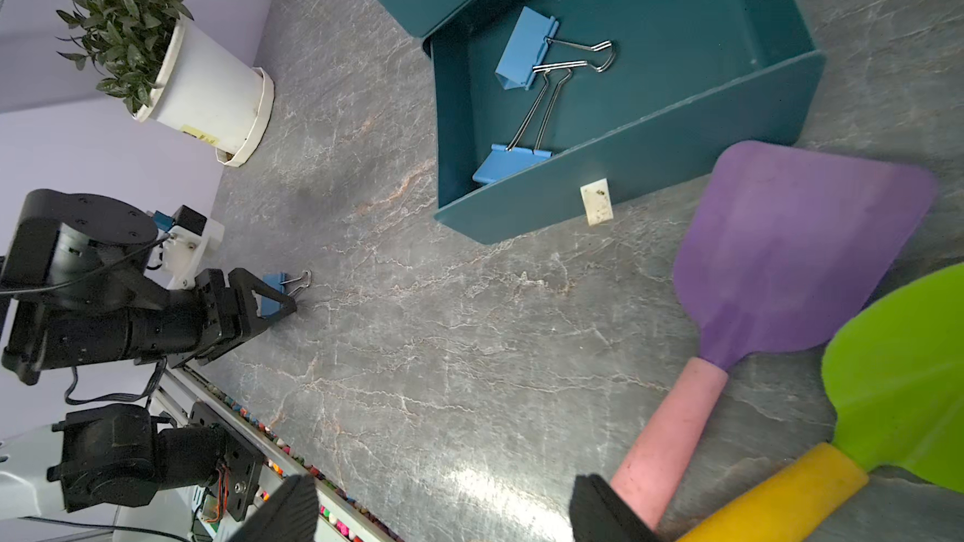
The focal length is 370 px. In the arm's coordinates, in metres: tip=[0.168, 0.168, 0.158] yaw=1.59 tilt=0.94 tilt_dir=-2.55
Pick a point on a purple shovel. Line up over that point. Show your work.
Purple shovel: at (793, 242)
Going straight down, the gripper lands at: (598, 450)
Gap right in the picture ≈ 0.099 m
Gap up in the picture ≈ 0.090 m
Picture right, in the arm's axes = (cos(yaw), sin(yaw)) = (cos(1.59), sin(1.59)) = (-0.019, 1.000)
Picture up, in the arm's axes = (-sin(yaw), cos(yaw)) = (-1.000, -0.019)
Move = gap right × picture right + gap up × picture up = 0.099 × (-0.019, 1.000) + 0.090 × (-1.000, -0.019) = (-0.092, 0.097) m
New position = tip + move = (0.168, 0.168) + (-0.092, 0.097) = (0.076, 0.265) m
Distance to move = √((-0.092)² + 0.097²) = 0.134 m
Lined up already (within 0.02 m)? 0.134 ≥ 0.02, so no
